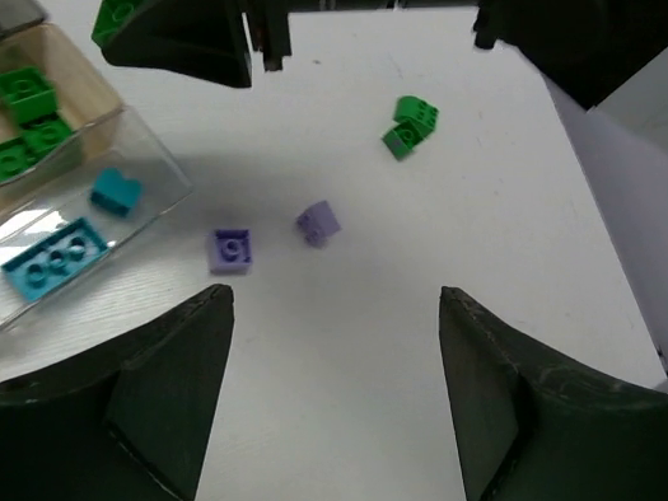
If the image is read out row by row starting from the top, is the green lego at (23,89) reached before the cyan lego at (60,256)?
(a) yes
(b) no

a

For someone standing in front of the camera and facing it, is the cyan lego at (60,256) to their right or left?
(a) right
(b) left

a

If this picture were rotated 90 degrees clockwise, which of the green lego at (23,89) or the cyan lego at (60,256) would be further left?
(a) the cyan lego
(b) the green lego

a

